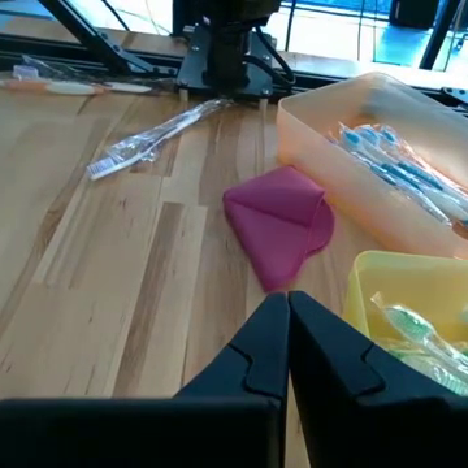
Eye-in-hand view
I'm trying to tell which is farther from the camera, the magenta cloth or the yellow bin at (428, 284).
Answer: the magenta cloth
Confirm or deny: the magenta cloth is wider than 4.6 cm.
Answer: yes
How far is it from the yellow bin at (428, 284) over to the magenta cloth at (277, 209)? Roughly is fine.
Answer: 15 cm
